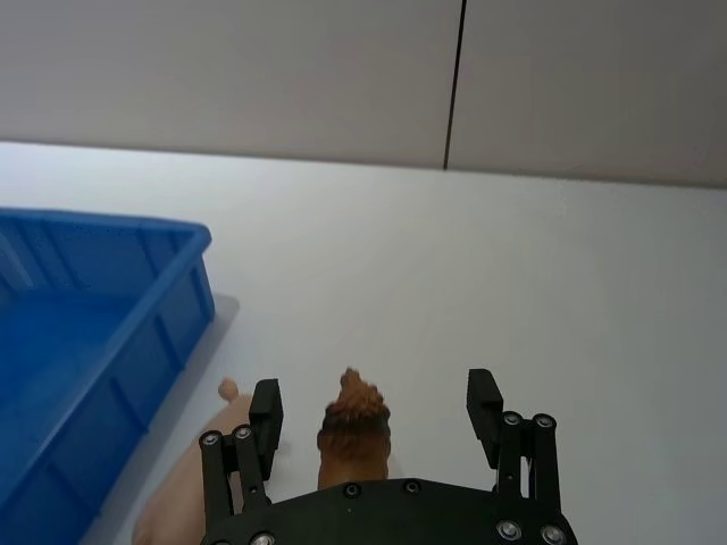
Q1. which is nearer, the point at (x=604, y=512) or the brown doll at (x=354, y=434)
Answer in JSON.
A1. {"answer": "brown doll at (x=354, y=434)"}

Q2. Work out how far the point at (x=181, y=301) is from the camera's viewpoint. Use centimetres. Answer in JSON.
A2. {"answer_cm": 28.9}

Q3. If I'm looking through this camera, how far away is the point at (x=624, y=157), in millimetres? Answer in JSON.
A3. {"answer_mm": 492}

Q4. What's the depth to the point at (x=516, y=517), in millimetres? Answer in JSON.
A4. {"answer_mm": 102}

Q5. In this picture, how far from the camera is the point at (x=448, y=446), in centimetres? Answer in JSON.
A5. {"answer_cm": 25.8}

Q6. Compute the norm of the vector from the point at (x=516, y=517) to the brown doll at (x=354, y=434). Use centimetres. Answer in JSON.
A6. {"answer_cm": 9.8}

